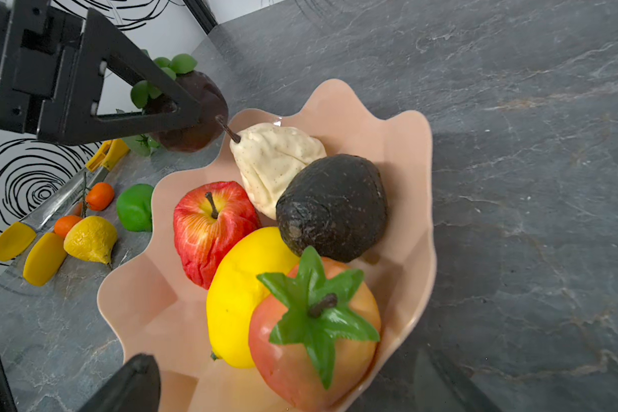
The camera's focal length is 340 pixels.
From this camera angle, which side of the yellow wrinkled fruit at (92,236) should you avoid searching to find the small yellow fruit at (261,253): right or left?
Left.
Would denying that the yellow wrinkled fruit at (92,236) is to the left of the small yellow fruit at (261,253) be a mistake?
Yes.
Which direction should the yellow wrinkled fruit at (92,236) be pushed, away from the camera or toward the camera, so it ends up the same distance from the lens as the small yellow fruit at (261,253)?
Toward the camera.
If the two were slid sideways, each keeping its distance from the camera, until they overlapped in the picture, which of the yellow wrinkled fruit at (92,236) or the small yellow fruit at (261,253) would be partly hidden?
The yellow wrinkled fruit.
